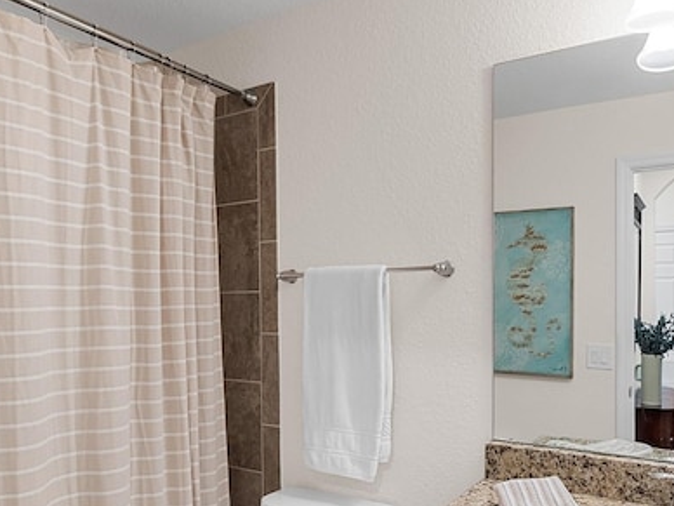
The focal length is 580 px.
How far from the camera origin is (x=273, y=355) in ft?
6.78

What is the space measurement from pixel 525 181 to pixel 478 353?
0.50 metres

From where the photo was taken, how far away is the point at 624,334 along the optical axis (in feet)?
4.63

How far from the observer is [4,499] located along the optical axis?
56.3 inches

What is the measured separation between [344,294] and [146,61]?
1362 mm

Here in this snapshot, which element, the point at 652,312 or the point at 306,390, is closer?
the point at 652,312

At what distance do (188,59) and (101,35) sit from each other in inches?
28.3

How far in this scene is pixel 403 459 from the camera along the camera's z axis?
175 cm

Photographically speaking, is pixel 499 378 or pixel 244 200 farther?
pixel 244 200

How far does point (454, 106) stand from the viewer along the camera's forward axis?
170 centimetres

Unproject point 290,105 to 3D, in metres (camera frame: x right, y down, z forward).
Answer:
(-0.15, -0.50, 2.08)

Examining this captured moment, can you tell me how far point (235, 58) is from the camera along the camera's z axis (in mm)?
2245

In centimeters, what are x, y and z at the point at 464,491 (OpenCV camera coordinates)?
(37, 70, 161)

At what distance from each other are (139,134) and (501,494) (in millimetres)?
1441

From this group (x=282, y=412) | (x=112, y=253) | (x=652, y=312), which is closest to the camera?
(x=652, y=312)

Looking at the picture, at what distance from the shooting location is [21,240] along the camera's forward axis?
152 cm

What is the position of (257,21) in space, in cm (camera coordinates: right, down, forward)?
(-27, -82, 217)

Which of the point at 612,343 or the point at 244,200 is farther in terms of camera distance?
the point at 244,200

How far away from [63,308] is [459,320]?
1075mm

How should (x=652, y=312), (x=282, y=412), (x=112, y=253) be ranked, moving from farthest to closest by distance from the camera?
(x=282, y=412), (x=112, y=253), (x=652, y=312)

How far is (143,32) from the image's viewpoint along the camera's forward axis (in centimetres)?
232

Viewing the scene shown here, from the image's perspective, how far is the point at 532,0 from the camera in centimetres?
157

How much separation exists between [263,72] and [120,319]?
1.02m
